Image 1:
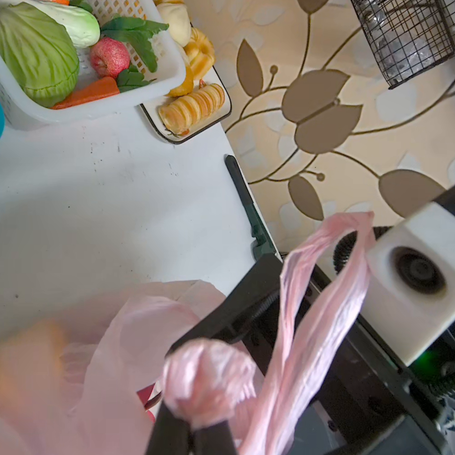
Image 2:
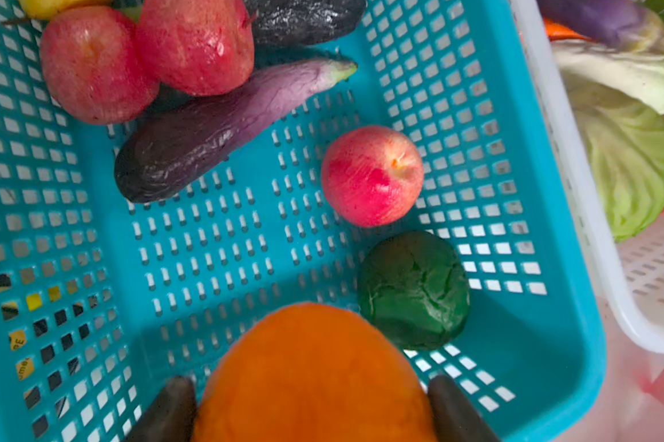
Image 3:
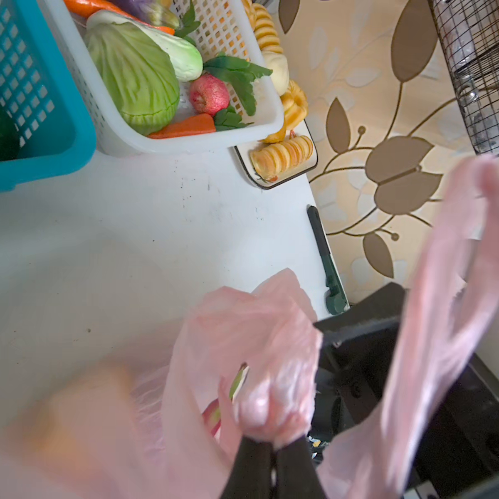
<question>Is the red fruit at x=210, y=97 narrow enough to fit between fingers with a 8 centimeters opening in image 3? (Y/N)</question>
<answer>Y.</answer>
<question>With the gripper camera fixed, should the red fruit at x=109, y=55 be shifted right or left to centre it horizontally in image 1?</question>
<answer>Right.</answer>
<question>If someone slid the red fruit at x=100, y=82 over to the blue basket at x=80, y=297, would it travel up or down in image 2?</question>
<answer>Down.</answer>
